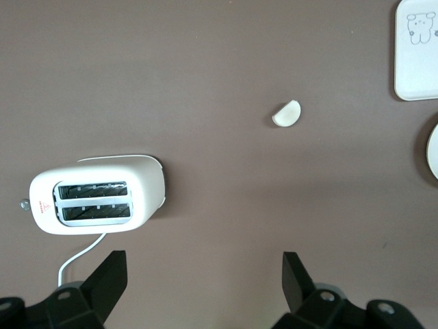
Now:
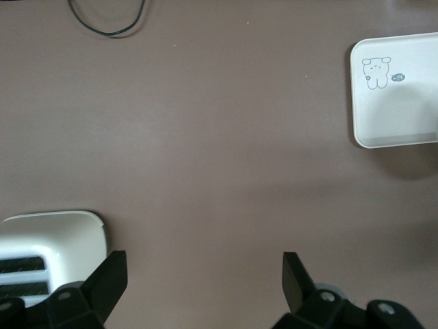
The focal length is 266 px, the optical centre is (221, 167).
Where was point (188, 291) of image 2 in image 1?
[235, 230]
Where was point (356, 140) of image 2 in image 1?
[396, 93]
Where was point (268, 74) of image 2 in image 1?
[316, 30]
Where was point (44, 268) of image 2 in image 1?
[124, 194]
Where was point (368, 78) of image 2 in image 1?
[412, 33]
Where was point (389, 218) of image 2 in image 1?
[423, 168]
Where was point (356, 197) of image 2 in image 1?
[393, 147]
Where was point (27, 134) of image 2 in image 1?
[95, 85]
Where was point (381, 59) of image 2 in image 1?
[426, 14]
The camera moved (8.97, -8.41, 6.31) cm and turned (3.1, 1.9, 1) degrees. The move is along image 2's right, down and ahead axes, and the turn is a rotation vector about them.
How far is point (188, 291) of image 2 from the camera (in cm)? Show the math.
Match in image 1: (235, 230)
Lens distortion: small
Without the rotation = (235, 230) rotated by (-3.1, -1.9, -1) degrees = (228, 245)
Disparity in y = 245 - 291 = -46 px
Pixels from centre = 245 - 167 = 78 px
Depth = (focal length × move down - pixels from centre × move ahead) / disparity = (266 × (-8.41) - 78 × 6.31) / (-46) = (-2237.06 - 492.18) / (-46) = -2729.24 / (-46) = 59.3 cm
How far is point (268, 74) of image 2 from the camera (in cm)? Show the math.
Match in image 1: (316, 30)
Lens distortion: small
Without the rotation = (316, 30) rotated by (-3.1, -1.9, -1) degrees = (302, 48)
Disparity in x = 302 - 268 = 34 px
Pixels from centre = 302 - 221 = 81 px
Depth = (focal length × move right - pixels from centre × move ahead) / disparity = (266 × 8.97 - 81 × 6.31) / 34 = (2386.02 - 511.11) / 34 = 1874.91 / 34 = 55.1 cm
